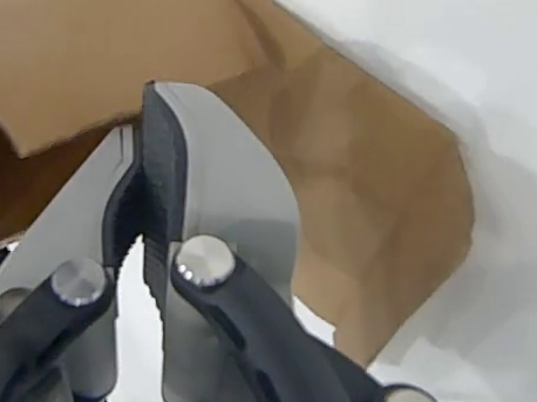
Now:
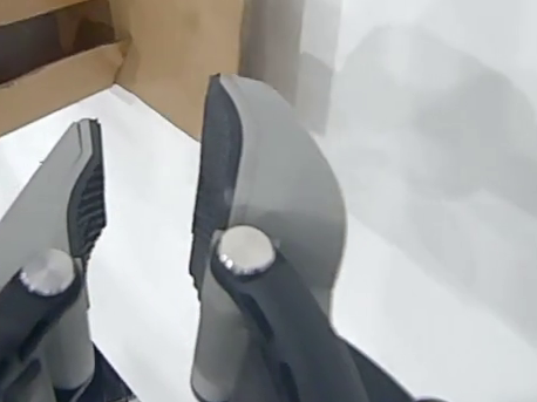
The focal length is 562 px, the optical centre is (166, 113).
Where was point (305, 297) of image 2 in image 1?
on the gripper
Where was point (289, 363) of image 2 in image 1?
on the gripper
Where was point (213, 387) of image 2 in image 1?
on the gripper
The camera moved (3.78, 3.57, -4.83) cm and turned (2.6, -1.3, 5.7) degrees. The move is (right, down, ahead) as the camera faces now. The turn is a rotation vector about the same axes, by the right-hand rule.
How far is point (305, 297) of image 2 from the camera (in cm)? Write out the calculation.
In image 1: it moves with the camera, so can't triangulate
Estimated depth ≈ 7.6 cm
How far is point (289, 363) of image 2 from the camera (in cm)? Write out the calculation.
In image 1: it moves with the camera, so can't triangulate
Estimated depth ≈ 6.8 cm
